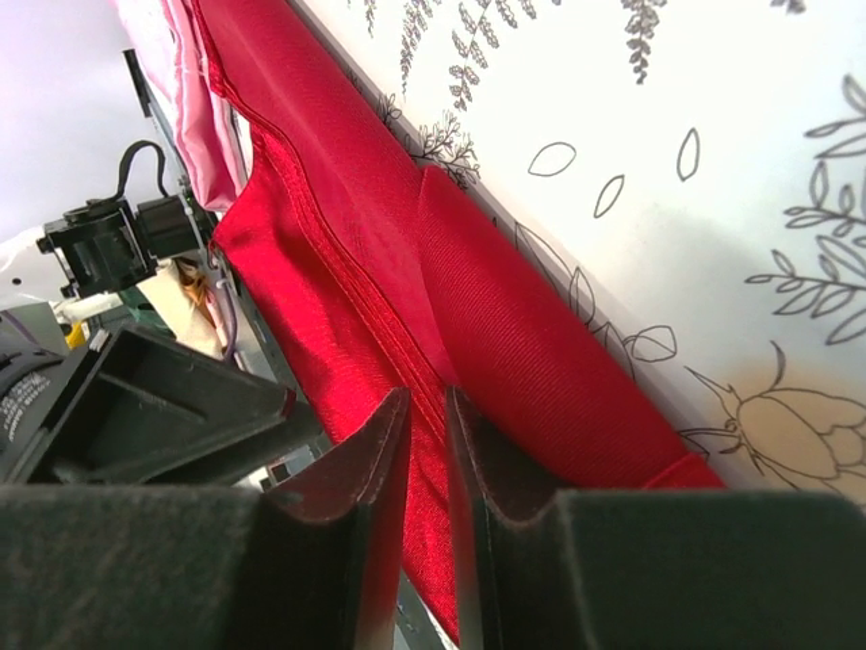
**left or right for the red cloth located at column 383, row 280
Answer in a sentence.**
Relative to my fingers, the red cloth located at column 383, row 280 is on my left.

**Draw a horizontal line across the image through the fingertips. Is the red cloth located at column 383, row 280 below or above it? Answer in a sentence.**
The red cloth located at column 383, row 280 appears above the fingertips in the image.

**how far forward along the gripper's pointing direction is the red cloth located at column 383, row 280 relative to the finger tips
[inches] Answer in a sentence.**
The forward offset of the red cloth located at column 383, row 280 from the gripper's fingertips along the approach axis is 1.3 inches.

